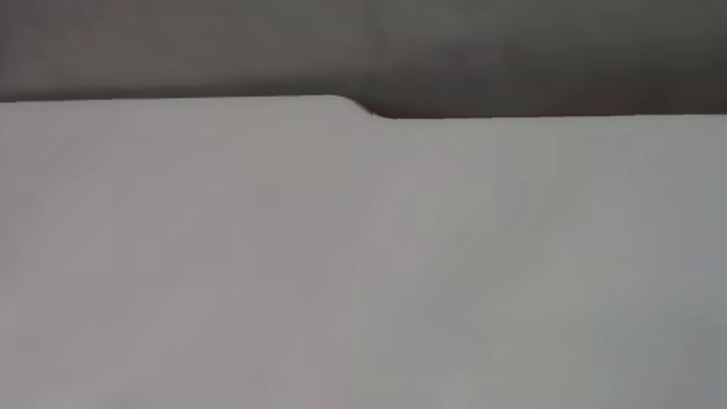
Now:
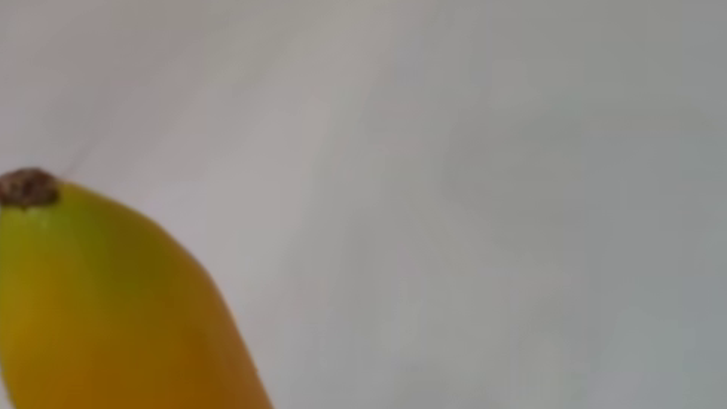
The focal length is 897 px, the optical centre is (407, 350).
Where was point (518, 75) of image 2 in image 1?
[516, 306]
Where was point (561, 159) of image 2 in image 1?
[558, 385]
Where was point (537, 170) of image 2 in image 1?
[537, 394]
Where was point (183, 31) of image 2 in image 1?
[210, 264]
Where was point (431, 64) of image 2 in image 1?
[437, 295]
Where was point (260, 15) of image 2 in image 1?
[281, 250]
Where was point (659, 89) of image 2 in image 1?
[646, 321]
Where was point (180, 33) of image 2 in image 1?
[208, 266]
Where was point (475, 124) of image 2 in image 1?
[477, 350]
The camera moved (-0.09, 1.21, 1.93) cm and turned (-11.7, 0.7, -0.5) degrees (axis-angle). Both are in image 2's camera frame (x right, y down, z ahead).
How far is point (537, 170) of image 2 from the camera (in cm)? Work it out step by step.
In image 1: (537, 394)
Lens distortion: small
Without the rotation = (537, 394) rotated by (11.7, -0.7, 0.5) degrees = (528, 211)
Disparity in y = 211 - 170 = 41 px
Pixels from centre = 211 - 350 = -139 px
Depth = (focal length × move down - pixels from centre × move ahead) / disparity = (897 × 1.21 - (-139) × 1.93) / 41 = (1085.37 - (-268.27)) / 41 = 1353.64 / 41 = 33.0 cm
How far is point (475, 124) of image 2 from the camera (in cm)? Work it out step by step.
In image 1: (477, 350)
Lens distortion: small
Without the rotation = (477, 350) rotated by (11.7, -0.7, 0.5) degrees = (468, 165)
Disparity in y = 165 - 124 = 41 px
Pixels from centre = 165 - 350 = -185 px
Depth = (focal length × move down - pixels from centre × move ahead) / disparity = (897 × 1.21 - (-185) × 1.93) / 41 = (1085.37 - (-357.05)) / 41 = 1442.42 / 41 = 35.2 cm
